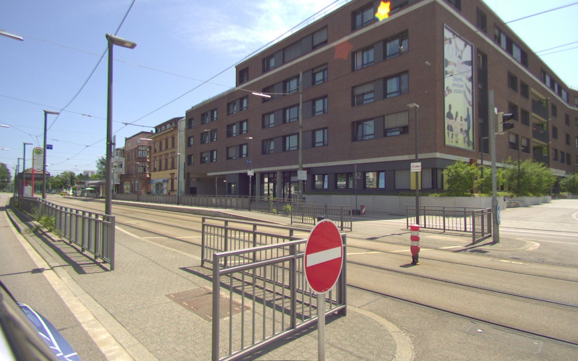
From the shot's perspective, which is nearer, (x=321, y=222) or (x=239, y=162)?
(x=321, y=222)

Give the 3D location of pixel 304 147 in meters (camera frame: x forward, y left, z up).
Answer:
(29.33, -1.98, 3.07)

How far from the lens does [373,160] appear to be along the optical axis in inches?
930

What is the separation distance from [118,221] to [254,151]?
20737mm

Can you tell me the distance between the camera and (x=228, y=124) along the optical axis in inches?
1562

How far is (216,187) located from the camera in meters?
46.2

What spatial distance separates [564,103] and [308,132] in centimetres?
4181

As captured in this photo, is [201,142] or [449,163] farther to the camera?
[201,142]

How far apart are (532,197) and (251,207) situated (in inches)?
955

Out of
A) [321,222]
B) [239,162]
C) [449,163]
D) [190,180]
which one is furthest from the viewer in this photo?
[190,180]

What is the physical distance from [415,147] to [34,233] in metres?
21.1

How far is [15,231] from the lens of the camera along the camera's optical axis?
11.0m

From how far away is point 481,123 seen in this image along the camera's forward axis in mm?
25748

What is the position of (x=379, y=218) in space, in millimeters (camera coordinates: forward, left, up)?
(18750, -5911, -2362)

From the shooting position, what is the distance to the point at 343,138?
84.9 ft

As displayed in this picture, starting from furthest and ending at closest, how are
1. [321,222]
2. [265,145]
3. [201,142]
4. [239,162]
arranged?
1. [201,142]
2. [239,162]
3. [265,145]
4. [321,222]

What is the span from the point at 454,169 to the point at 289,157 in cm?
1553

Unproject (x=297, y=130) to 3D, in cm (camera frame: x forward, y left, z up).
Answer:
(3004, -131, 473)

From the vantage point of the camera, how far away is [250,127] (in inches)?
1420

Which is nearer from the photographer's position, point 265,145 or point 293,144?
point 293,144

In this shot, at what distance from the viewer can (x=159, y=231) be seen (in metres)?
11.8

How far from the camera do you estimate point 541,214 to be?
1896 centimetres

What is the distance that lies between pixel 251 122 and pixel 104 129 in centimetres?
3064
